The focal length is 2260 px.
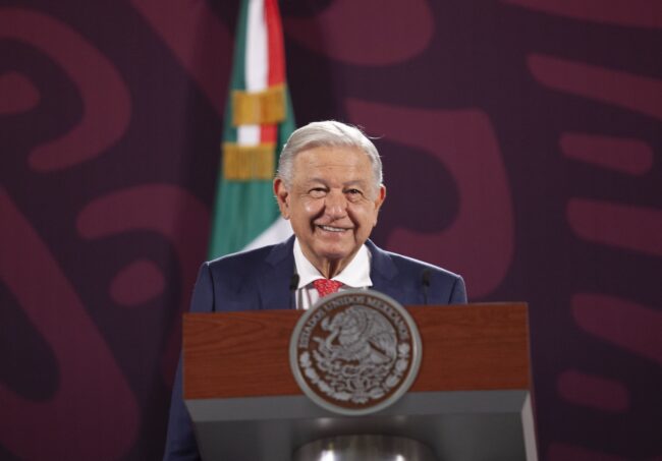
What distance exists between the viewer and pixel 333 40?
8703 millimetres

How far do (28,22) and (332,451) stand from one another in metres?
5.54

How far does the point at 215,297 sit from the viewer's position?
484 cm

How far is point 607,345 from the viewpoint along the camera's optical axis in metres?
8.04

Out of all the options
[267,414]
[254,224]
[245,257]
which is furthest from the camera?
[254,224]

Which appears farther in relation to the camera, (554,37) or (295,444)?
(554,37)

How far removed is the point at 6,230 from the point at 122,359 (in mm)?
689

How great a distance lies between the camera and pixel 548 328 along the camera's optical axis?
8086mm

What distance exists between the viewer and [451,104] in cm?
850

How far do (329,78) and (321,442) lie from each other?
16.9ft

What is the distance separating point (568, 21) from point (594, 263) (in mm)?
967

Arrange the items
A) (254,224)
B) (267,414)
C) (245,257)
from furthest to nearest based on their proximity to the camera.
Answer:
(254,224) → (245,257) → (267,414)

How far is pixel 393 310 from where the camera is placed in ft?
11.4

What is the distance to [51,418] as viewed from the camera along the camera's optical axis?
8.26 metres

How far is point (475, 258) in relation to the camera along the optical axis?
8266 mm

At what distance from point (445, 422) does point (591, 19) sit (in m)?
5.14

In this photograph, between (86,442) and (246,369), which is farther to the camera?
(86,442)

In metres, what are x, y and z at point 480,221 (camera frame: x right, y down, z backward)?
(0.55, -0.03, -8.30)

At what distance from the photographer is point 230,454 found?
3.75 m

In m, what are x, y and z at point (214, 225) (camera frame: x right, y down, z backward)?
(-0.42, -0.02, -8.20)

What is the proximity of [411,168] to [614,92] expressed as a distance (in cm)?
80

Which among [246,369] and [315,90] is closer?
[246,369]

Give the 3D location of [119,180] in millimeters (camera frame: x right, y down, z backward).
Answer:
(-803, -190, -8586)
